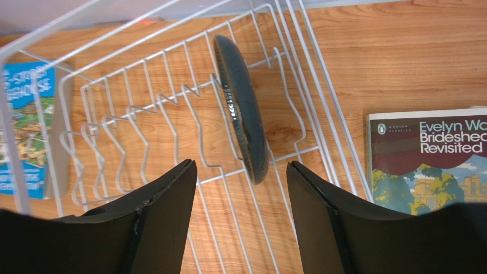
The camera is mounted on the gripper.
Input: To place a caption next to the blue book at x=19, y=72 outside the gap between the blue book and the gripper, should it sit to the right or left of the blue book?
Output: left
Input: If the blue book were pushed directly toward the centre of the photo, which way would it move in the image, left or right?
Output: right
